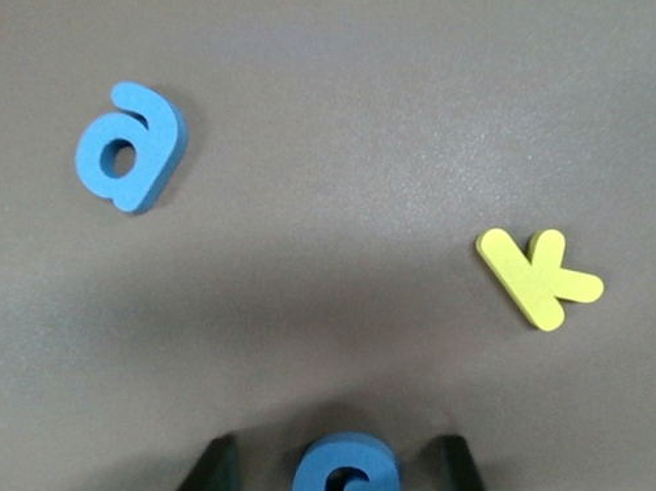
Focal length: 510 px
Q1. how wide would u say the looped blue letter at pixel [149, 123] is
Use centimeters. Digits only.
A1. 2.5

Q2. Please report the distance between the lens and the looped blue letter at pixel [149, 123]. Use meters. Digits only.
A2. 0.139

